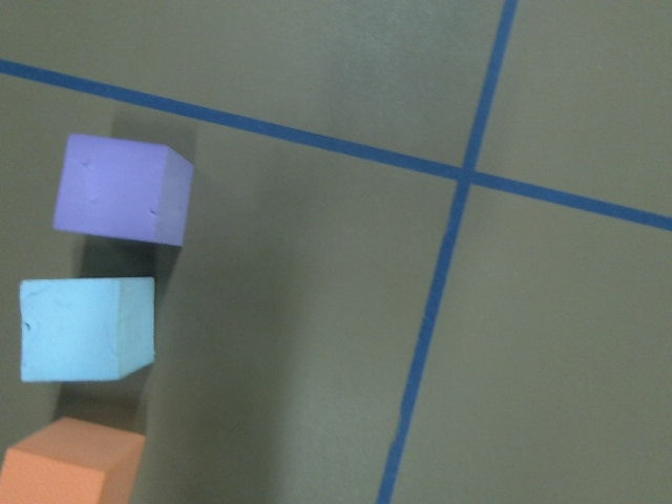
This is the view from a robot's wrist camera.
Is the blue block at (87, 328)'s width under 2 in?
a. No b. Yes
a
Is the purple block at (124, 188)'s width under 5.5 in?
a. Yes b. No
a
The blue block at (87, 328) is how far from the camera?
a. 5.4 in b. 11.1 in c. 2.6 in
b
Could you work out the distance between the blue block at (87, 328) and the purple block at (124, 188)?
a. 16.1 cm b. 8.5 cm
b
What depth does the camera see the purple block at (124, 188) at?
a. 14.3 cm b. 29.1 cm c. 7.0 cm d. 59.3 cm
b
